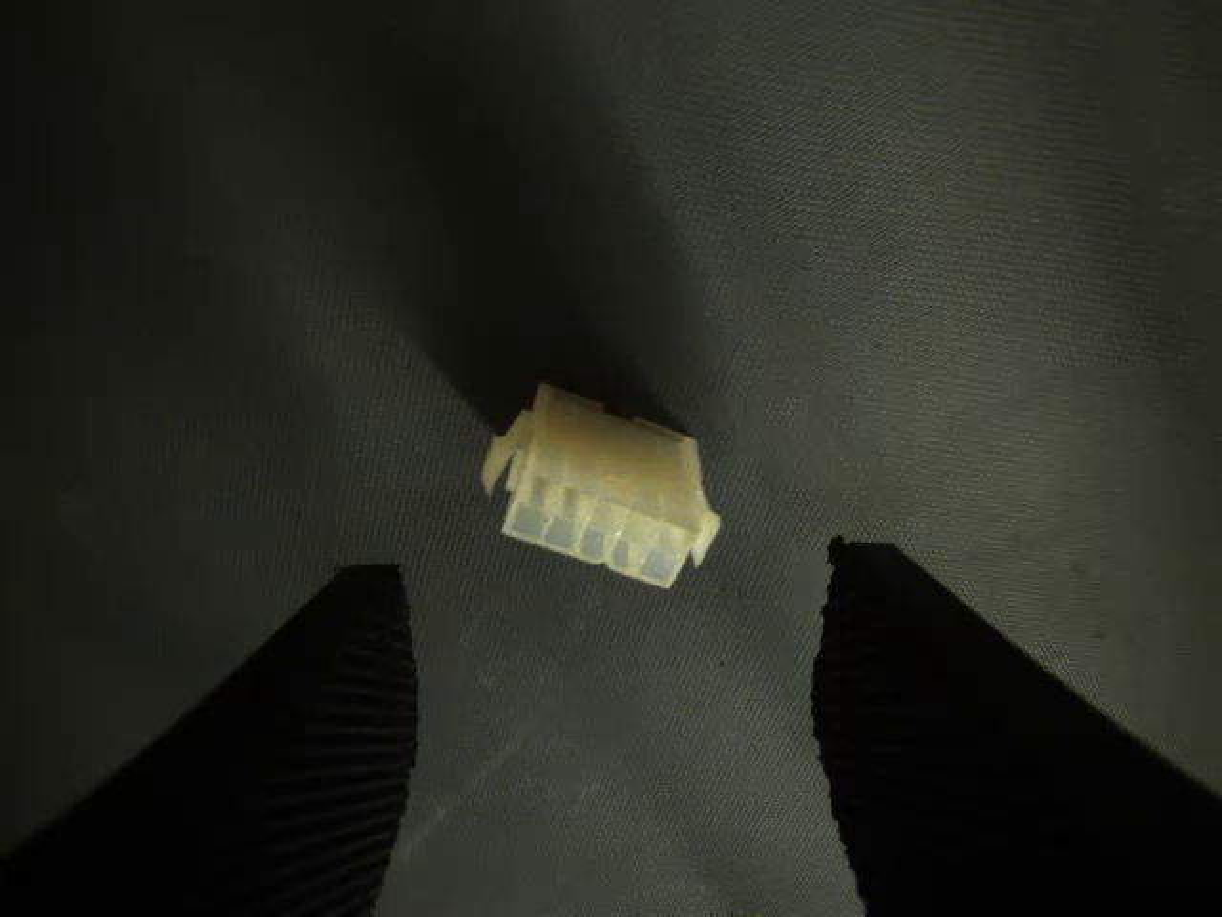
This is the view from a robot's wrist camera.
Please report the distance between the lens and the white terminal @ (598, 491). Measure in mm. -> Approximately 148 mm.
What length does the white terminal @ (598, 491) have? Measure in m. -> My estimate is 0.035 m.
